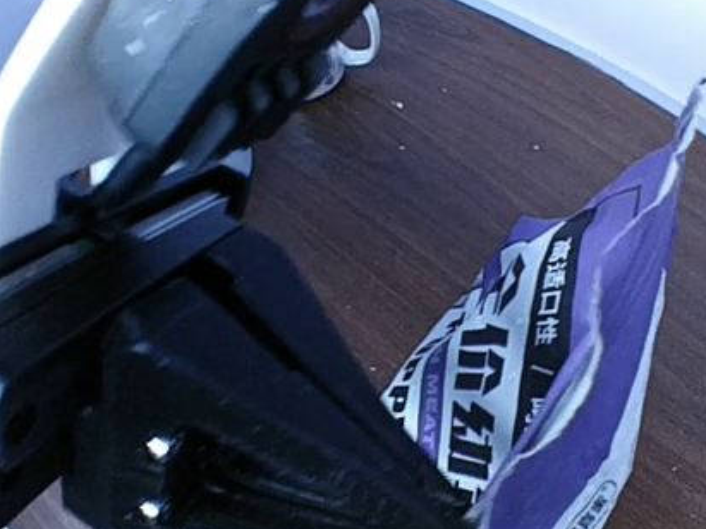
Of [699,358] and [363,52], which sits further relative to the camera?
[363,52]

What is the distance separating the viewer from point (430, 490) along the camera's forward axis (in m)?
0.104

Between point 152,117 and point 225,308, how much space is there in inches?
1.76

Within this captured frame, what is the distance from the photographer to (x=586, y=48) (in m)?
0.569

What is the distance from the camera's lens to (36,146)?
0.283 feet

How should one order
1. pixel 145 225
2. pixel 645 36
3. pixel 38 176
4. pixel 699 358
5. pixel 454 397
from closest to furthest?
1. pixel 38 176
2. pixel 145 225
3. pixel 454 397
4. pixel 699 358
5. pixel 645 36

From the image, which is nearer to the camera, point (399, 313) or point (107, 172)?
point (107, 172)

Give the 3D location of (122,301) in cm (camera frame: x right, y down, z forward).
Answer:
(-3.8, 0.6, 9.0)

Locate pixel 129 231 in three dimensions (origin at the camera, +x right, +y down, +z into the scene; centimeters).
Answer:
(-4.4, -0.7, 10.8)

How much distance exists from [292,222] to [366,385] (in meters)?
0.399

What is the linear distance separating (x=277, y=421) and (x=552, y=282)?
118 mm

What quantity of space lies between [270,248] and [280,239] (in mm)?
377

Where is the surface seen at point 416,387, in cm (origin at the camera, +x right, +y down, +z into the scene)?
(2.6, 5.1, 23.8)

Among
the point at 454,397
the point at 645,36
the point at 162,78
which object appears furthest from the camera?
the point at 645,36

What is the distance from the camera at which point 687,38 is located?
1.531 feet

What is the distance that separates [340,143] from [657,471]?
1.278ft

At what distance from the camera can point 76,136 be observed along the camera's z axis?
0.092m

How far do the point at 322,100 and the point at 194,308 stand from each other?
19.97 inches

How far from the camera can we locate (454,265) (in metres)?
0.460

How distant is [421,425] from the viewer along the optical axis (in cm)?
21.8

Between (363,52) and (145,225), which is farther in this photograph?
(363,52)

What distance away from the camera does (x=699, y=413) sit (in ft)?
1.217

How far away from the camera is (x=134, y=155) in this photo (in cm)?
9.4
